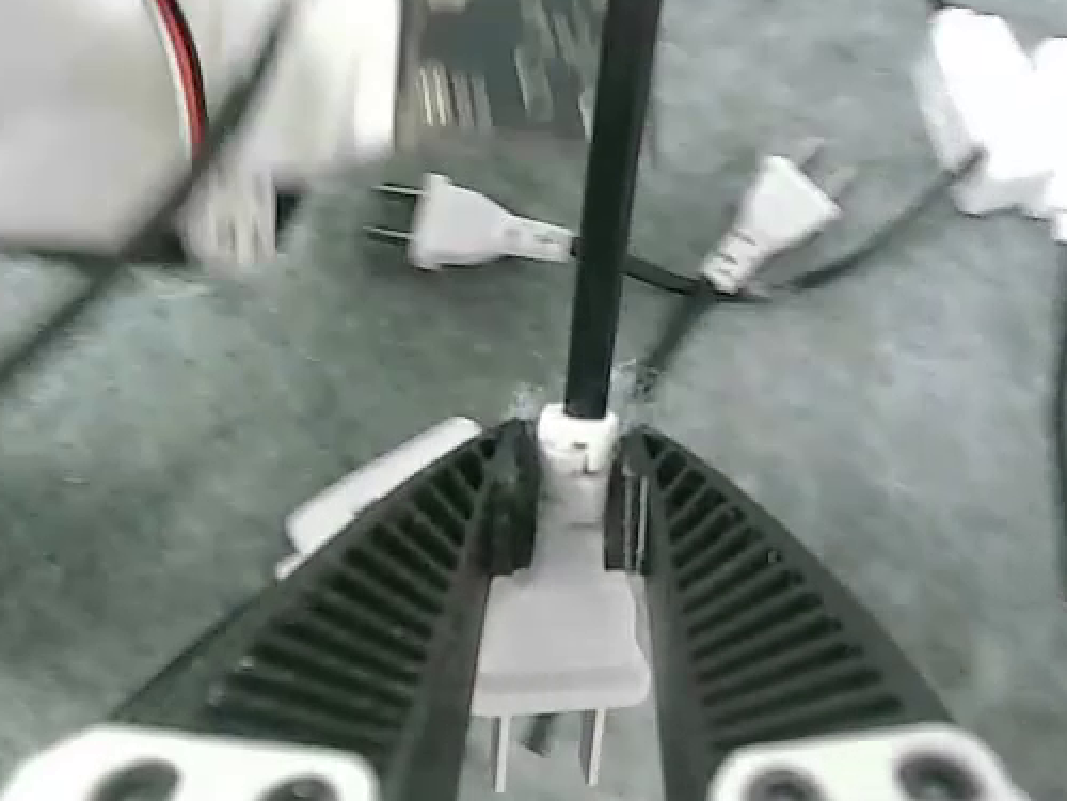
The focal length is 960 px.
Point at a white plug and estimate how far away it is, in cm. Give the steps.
Position in the image: (976, 77)
Edges: (961, 8), (1001, 207)
Apparent size = √((1001 − 961)² + (207 − 8)²) = 203 px
True size ≈ 5.7 cm
Distance from the camera = focal length × true size ÷ apparent size = 960 × 5.7 ÷ 203 = 27.0 cm
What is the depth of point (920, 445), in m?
0.26
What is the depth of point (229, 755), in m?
0.07
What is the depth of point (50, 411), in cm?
23.0
